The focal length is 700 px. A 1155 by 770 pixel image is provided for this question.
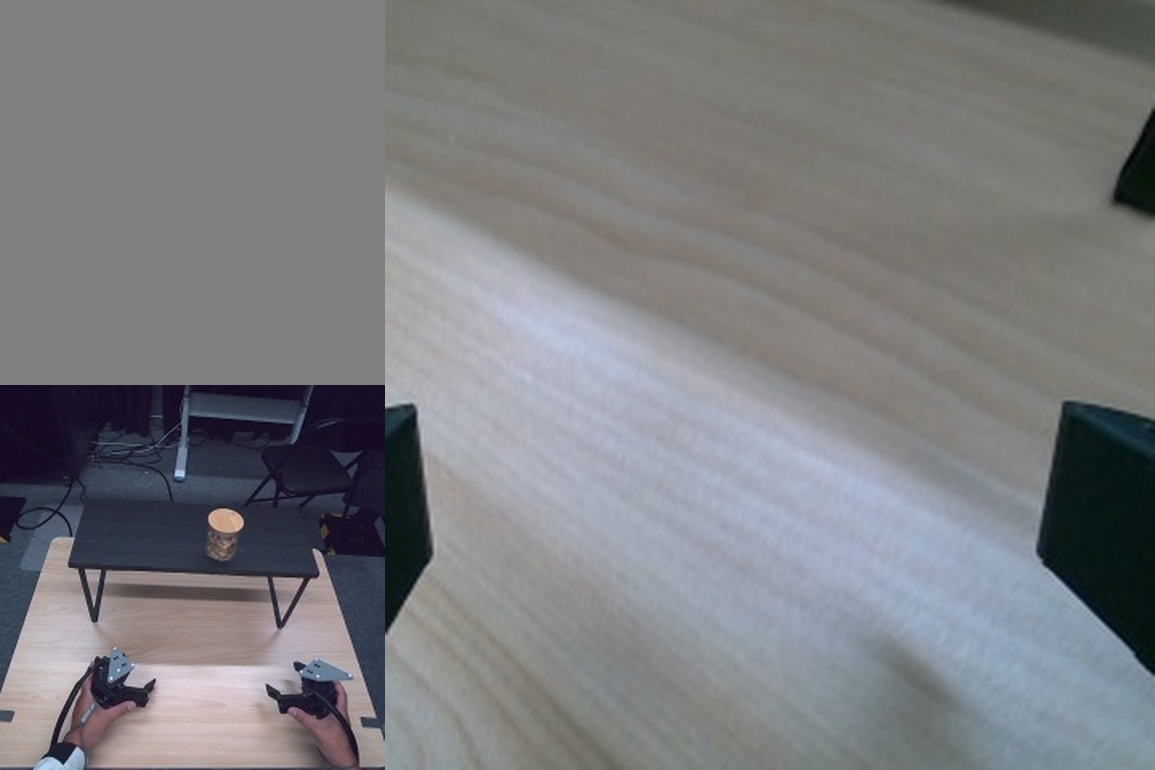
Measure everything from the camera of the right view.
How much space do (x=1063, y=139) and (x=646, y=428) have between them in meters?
0.180

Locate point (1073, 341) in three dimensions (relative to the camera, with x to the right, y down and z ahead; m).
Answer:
(0.077, -0.011, 0.194)

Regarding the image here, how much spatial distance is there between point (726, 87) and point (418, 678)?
0.214 m

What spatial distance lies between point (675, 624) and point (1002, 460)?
8.4 cm

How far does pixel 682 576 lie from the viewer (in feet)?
0.469

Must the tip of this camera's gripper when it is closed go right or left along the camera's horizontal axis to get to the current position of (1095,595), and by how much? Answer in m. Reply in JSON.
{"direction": "right", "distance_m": 0.048}

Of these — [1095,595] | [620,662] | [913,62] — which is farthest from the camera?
[913,62]

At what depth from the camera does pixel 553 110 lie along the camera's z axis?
0.235 m

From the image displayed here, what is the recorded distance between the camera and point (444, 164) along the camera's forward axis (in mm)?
213

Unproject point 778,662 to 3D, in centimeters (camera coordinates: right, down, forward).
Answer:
(0.1, 5.4, 13.6)

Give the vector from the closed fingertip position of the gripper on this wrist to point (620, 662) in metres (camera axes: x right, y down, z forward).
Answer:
(-0.021, 0.047, 0.019)

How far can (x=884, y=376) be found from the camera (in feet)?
0.588

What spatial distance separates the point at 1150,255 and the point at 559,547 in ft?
0.603

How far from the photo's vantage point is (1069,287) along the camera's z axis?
0.206 metres

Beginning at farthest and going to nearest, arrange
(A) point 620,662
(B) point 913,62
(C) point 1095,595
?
(B) point 913,62 → (A) point 620,662 → (C) point 1095,595

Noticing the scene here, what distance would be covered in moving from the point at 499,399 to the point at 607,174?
0.090 m

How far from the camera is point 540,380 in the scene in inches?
6.55

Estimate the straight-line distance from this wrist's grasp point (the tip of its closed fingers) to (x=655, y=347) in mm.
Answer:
69

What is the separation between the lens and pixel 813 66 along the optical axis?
0.879 ft

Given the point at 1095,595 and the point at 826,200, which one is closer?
the point at 1095,595

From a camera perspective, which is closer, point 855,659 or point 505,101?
point 855,659

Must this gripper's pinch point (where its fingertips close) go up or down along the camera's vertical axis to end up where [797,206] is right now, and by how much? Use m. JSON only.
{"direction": "up", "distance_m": 0.060}

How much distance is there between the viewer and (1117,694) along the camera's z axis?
142 mm

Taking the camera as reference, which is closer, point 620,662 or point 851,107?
point 620,662

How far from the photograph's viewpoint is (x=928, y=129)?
24.7 cm

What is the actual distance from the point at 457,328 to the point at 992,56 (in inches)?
9.01

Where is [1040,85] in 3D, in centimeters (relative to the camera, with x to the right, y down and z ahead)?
(9.8, -11.0, 27.2)
